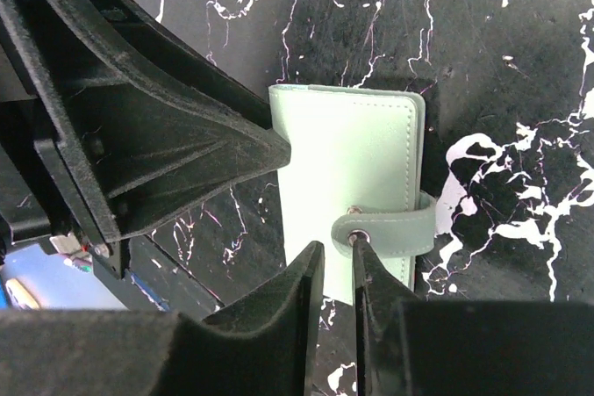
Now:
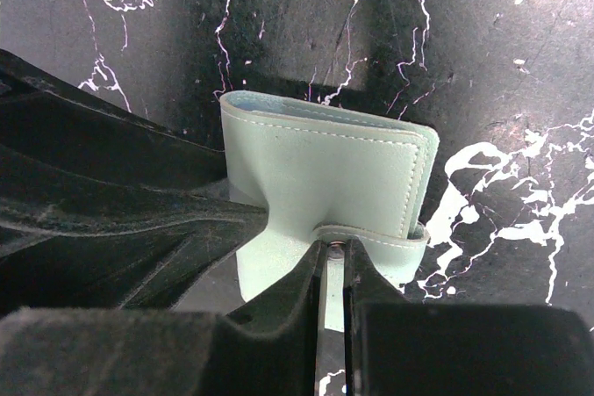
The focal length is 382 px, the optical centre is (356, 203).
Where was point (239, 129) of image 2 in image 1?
[278, 105]
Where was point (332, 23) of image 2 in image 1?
[360, 25]
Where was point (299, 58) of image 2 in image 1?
[336, 54]
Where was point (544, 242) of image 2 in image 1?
[541, 245]
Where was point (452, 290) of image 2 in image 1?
[453, 287]
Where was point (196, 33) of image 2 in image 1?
[269, 34]
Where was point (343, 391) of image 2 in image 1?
[353, 388]
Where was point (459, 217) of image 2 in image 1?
[459, 207]
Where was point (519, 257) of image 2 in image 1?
[517, 259]
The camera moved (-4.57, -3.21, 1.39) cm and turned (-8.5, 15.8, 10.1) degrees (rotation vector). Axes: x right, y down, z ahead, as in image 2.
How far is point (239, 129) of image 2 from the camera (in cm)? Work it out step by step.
Match in image 1: (278, 105)
Lens distortion: small
Corrected for the turn = (278, 105) rotated by (8.5, -15.8, -10.1) degrees = (126, 55)
Parallax in x = 126 - 239 = -113 px
Pixels from centre = 126 - 356 = -230 px
Depth = (focal length × move right - pixels from centre × move ahead) / parallax = (382 × (-4.57) - (-230) × 1.39) / (-113) = (-1745.74 - (-319.7)) / (-113) = -1426.04 / (-113) = 12.6 cm
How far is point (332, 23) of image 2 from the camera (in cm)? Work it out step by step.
Match in image 1: (360, 25)
Lens distortion: small
Corrected for the turn = (360, 25) rotated by (8.5, -15.8, -10.1) degrees = (206, -49)
Parallax in x = 206 - 332 = -126 px
Pixels from centre = 206 - 356 = -150 px
Depth = (focal length × move right - pixels from centre × move ahead) / parallax = (382 × (-4.57) - (-150) × 1.39) / (-126) = (-1745.74 - (-208.5)) / (-126) = -1537.24 / (-126) = 12.2 cm
